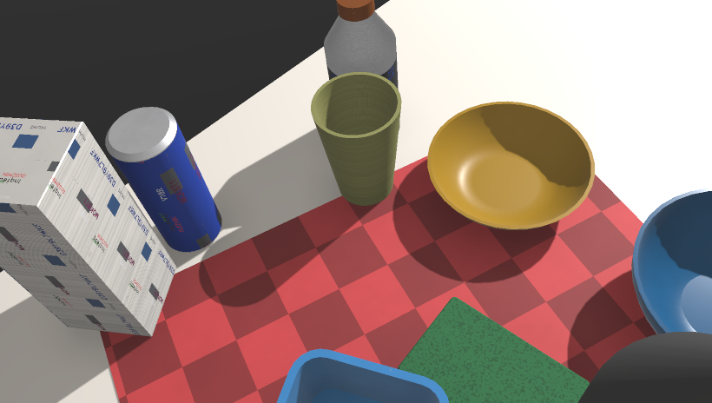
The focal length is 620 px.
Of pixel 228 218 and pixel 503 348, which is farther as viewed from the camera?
pixel 228 218

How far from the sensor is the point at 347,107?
531mm

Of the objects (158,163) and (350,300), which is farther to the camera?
(350,300)

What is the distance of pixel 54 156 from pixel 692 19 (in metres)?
0.630

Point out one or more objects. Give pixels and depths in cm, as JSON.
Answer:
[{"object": "bowl", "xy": [510, 165], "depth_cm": 56.5}, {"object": "box", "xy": [70, 227], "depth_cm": 38.5}, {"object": "sponge", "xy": [490, 365], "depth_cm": 43.2}, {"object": "can", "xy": [165, 177], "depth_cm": 46.2}]

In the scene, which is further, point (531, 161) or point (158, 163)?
point (531, 161)

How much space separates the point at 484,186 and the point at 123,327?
324mm

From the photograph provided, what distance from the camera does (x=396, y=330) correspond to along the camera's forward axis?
19.18 inches

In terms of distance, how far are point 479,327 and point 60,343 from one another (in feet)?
1.103

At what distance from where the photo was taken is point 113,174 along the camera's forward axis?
428mm

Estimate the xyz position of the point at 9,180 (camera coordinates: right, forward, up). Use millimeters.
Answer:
(-204, 366, 13)

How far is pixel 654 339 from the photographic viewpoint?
22.2cm

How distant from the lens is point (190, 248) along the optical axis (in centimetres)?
53.8

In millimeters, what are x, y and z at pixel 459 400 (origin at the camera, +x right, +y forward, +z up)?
(70, 420, -134)

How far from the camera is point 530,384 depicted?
0.422m

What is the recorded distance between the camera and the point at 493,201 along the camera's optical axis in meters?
0.544

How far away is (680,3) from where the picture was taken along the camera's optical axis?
677 mm

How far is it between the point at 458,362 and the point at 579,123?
0.923ft
